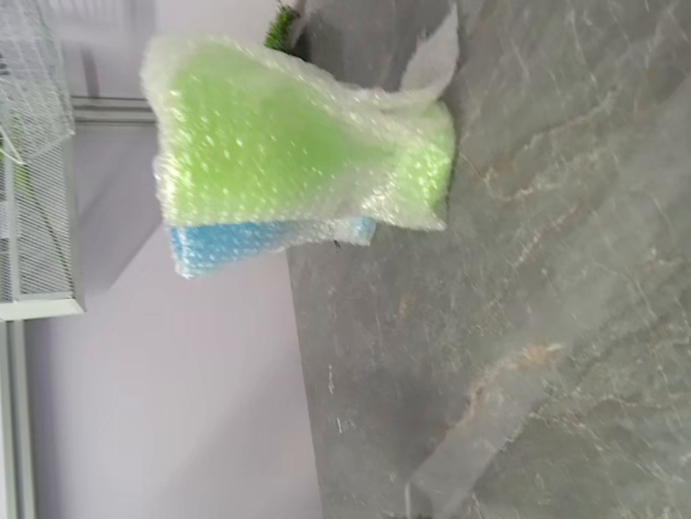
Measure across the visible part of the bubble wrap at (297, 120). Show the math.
Physical size ≈ 17.0 cm
Opposite edges: (158, 120), (451, 120)
Size in the image = 451 - 158 = 293 px
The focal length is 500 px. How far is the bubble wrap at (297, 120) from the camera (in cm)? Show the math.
Distance = focal length * physical size / size in the image = 500 * 17.0 / 293 = 29.0 cm
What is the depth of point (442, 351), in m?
0.369
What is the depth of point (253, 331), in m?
0.813
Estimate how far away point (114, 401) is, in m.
0.724
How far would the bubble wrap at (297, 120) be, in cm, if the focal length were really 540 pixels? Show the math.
Distance = focal length * physical size / size in the image = 540 * 17.0 / 293 = 31.3 cm
